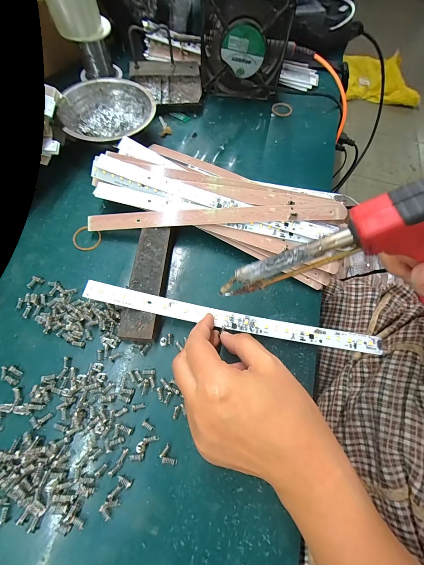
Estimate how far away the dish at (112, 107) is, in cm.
36.1
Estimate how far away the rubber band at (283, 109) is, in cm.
41.4
